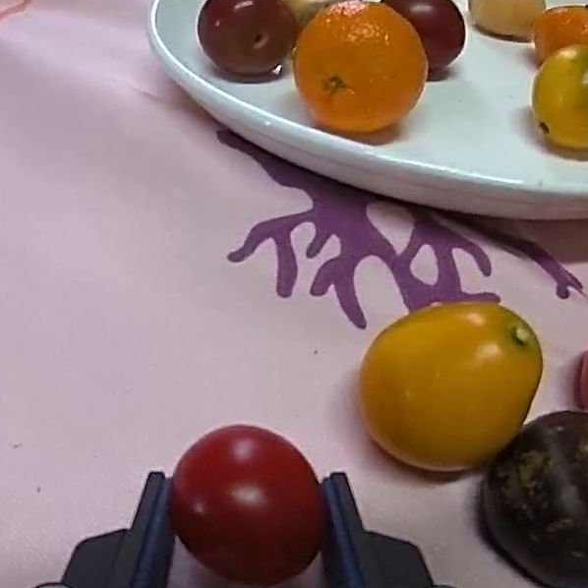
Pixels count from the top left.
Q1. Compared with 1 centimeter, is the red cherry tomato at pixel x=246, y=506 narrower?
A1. no

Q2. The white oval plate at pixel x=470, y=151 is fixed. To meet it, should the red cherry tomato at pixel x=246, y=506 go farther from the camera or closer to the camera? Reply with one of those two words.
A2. farther

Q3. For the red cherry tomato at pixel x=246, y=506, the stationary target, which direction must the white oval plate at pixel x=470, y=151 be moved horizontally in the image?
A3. left

